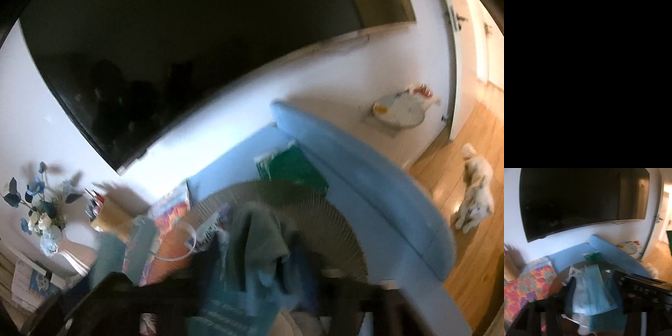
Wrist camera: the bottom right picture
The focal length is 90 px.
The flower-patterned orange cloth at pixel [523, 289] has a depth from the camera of 26cm.
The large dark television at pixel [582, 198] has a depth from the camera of 30cm.
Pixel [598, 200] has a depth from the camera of 34cm.
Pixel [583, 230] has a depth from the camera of 50cm.
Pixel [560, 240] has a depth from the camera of 45cm.
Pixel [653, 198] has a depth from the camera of 78cm.
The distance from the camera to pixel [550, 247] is 43cm.
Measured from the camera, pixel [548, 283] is 30cm away.
